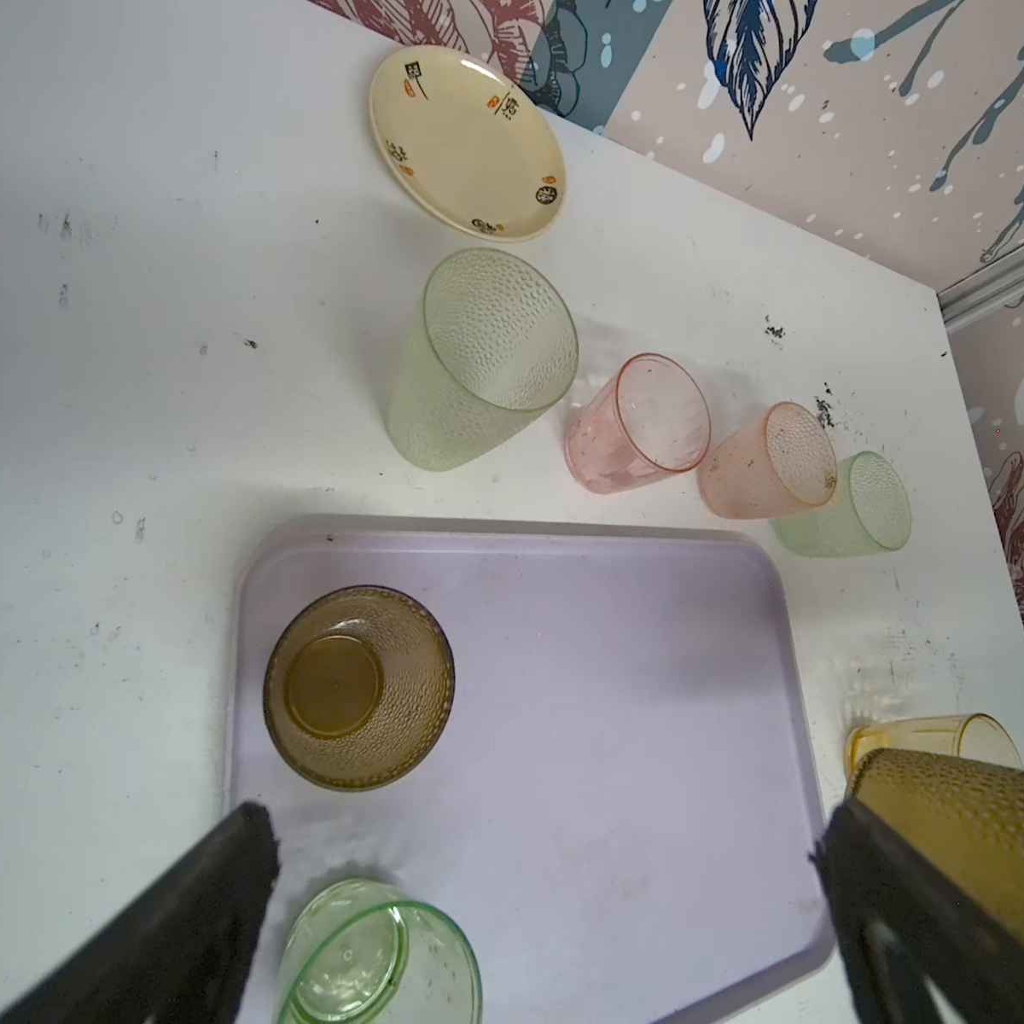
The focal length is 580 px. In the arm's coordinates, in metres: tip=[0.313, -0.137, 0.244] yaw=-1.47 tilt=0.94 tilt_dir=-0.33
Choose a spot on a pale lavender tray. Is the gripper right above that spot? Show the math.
Pale lavender tray: pixel (603, 819)
Going straight down, the gripper lands at: (349, 770)
Gap right in the image ≈ 0.165 m
Gap up in the image ≈ -0.035 m
Image right, in the arm's axes = (cos(yaw), sin(yaw)) = (cos(-1.47), sin(-1.47)) = (0.101, -0.995)
Image up, in the arm's axes = (-sin(yaw), cos(yaw)) = (0.995, 0.101)
Move = gap right × image right + gap up × image up = 0.165 × (0.101, -0.995) + (-0.035) × (0.995, 0.101) = (-0.018, -0.168) m
Goal = tip + move = (0.313, -0.137) + (-0.018, -0.168) = (0.295, -0.305) m
Distance to move = √((-0.018)² + (-0.168)²) = 0.169 m
Lined up (within 0.02 m)? 0.169 ≥ 0.02, so no
